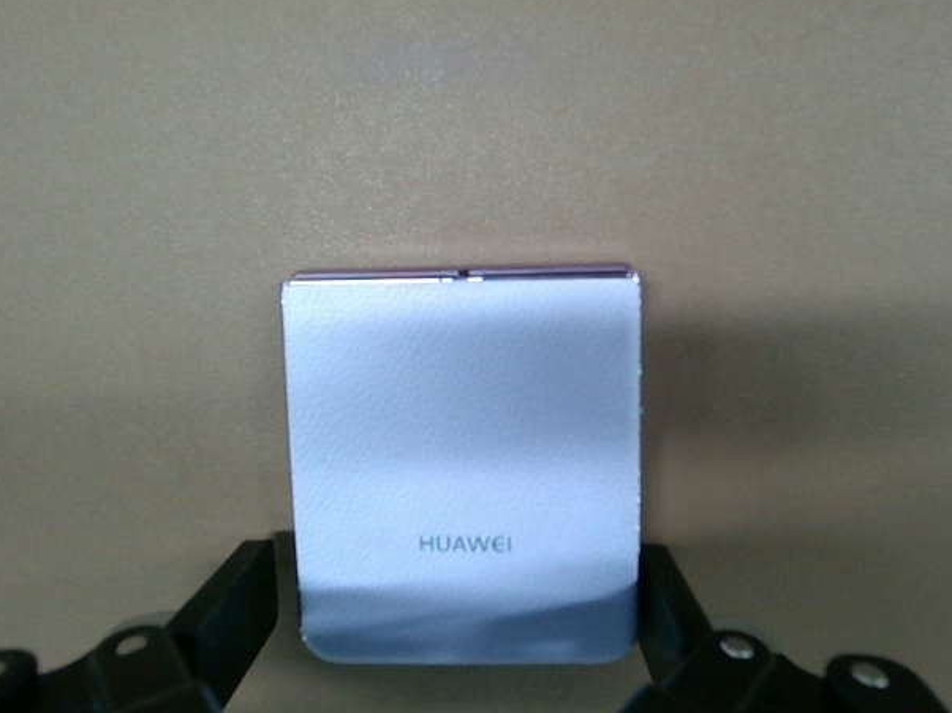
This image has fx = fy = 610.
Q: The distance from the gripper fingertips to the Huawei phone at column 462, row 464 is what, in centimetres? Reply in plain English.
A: The Euclidean distance from the gripper fingertips to the Huawei phone at column 462, row 464 is 5.0 cm.
